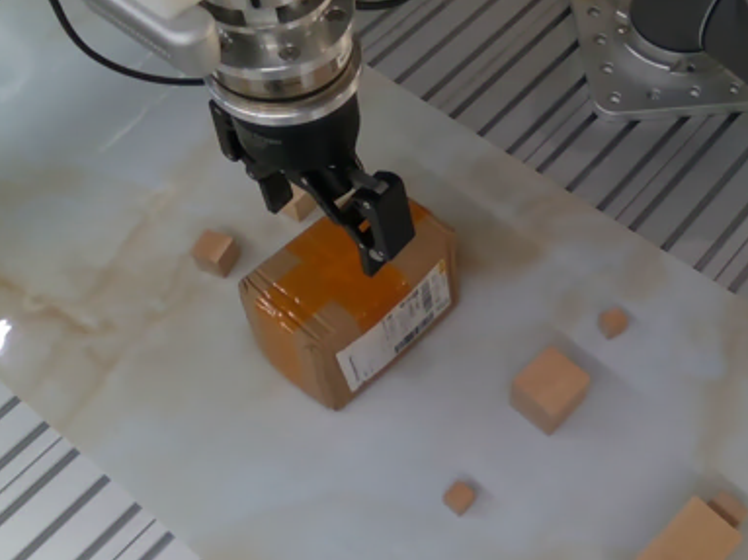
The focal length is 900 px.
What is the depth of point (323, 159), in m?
0.53
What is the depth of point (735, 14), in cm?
88.8
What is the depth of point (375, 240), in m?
0.57
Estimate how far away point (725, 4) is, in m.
0.89
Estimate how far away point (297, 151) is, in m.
0.52
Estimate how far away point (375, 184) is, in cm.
54.2
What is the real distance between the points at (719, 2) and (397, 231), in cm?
49.5
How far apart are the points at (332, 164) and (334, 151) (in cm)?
1.2
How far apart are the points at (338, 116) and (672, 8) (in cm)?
54.5
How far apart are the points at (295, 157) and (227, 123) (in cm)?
9.5
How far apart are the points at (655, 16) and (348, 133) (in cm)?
54.9
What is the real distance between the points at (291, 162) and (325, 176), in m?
0.03
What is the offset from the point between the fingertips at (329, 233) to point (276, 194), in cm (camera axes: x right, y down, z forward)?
-3.7, -2.8, -0.2
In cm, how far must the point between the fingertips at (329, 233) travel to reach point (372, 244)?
7.1
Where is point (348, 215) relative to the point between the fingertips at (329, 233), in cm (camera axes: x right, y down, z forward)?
2.6, -0.5, -7.2
